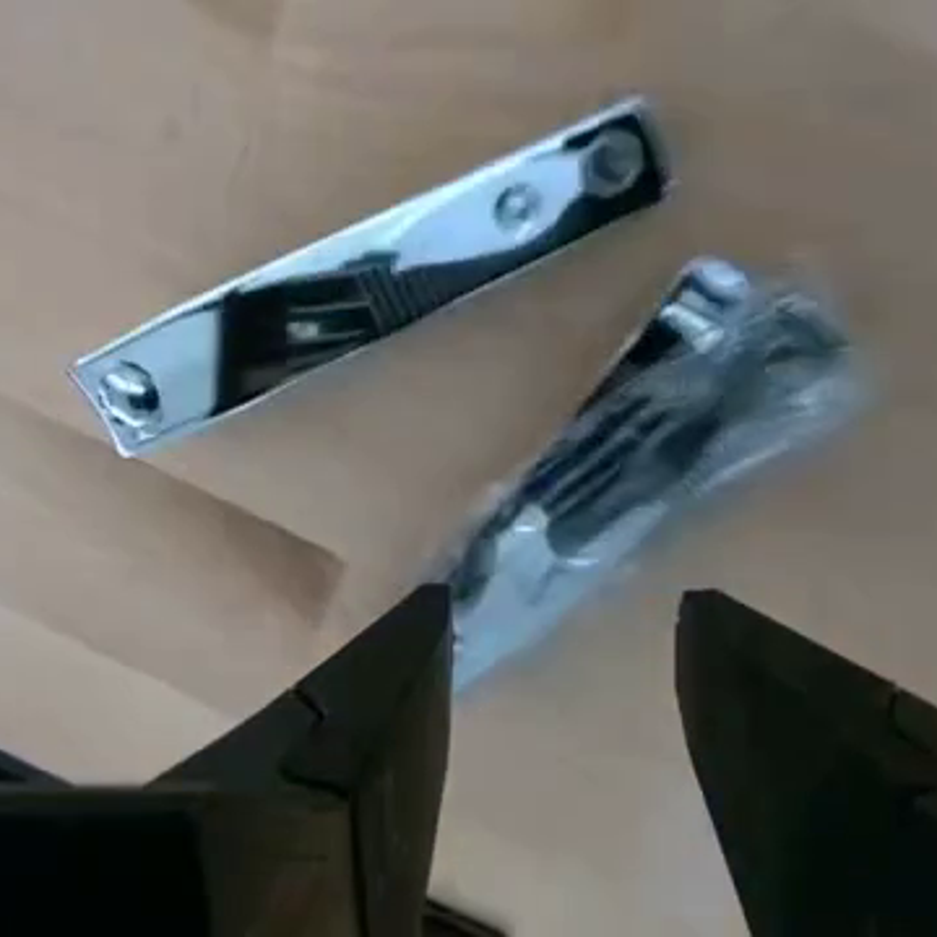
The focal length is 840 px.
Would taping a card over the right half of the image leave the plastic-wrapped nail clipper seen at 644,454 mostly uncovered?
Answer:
No
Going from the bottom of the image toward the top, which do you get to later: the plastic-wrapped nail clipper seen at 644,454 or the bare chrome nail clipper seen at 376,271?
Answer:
The bare chrome nail clipper
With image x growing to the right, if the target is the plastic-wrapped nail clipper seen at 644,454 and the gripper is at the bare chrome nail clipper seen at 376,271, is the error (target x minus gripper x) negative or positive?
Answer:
Positive
